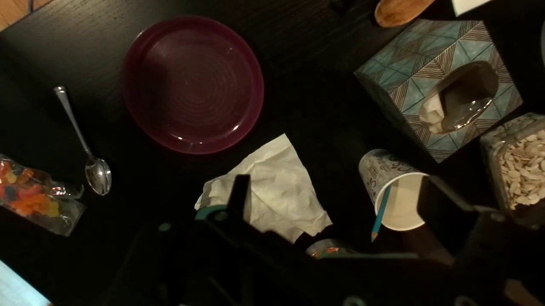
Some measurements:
Which one's nearer, point (488, 242) or the pencil at (380, 215)?
Point (488, 242)
Which one's nearer, the upright cup at (379, 170) or point (527, 201)?
The upright cup at (379, 170)
Which one's nearer, point (289, 238) or point (64, 17)?
Point (64, 17)
